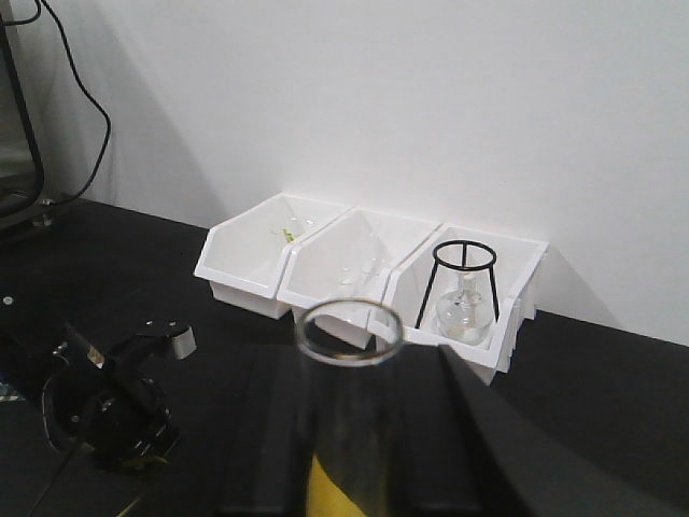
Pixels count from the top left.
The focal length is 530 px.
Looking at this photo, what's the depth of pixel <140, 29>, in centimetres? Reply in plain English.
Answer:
Measured from the camera, pixel <140, 29> is 100 cm away.
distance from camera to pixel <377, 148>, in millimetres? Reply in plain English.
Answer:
The z-distance from the camera to pixel <377, 148> is 844 mm.
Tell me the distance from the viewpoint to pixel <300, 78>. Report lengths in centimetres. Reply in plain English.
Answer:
From the lens, pixel <300, 78> is about 87 cm away.
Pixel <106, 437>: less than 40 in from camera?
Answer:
yes
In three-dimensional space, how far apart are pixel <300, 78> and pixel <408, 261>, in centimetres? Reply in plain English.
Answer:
The distance from pixel <300, 78> to pixel <408, 261> is 36 cm.
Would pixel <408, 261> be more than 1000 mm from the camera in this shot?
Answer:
no
